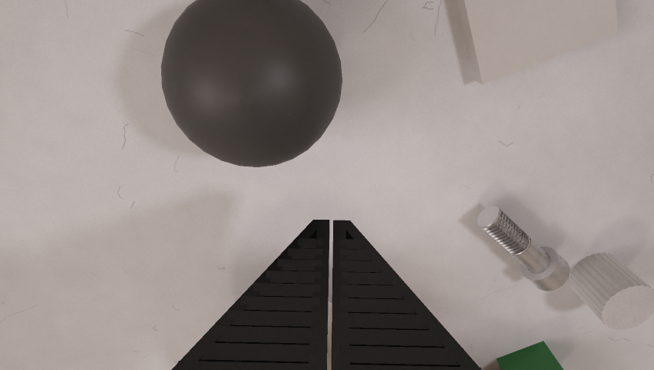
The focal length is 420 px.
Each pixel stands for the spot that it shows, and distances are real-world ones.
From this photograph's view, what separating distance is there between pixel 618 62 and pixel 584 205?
2.60 inches

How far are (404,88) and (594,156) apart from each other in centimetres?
9.4

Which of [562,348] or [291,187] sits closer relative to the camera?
[291,187]

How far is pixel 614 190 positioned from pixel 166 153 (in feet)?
0.664

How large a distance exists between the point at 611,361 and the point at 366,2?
0.803ft

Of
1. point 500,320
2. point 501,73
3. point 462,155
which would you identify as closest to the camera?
point 501,73

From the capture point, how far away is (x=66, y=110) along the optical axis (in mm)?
166

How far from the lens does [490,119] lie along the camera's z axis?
0.179m

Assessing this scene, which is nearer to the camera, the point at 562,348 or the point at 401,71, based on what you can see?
the point at 401,71

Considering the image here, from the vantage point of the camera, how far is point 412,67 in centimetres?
16.8

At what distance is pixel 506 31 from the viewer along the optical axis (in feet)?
0.512

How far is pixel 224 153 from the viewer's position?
12.6cm

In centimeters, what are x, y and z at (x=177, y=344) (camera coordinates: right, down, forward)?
(-7.8, 8.3, 22.1)

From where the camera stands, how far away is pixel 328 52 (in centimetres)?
12.4

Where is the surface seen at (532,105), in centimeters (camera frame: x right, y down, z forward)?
(8.6, -3.3, 17.8)

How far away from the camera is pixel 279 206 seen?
0.190m

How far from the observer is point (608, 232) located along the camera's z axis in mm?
208
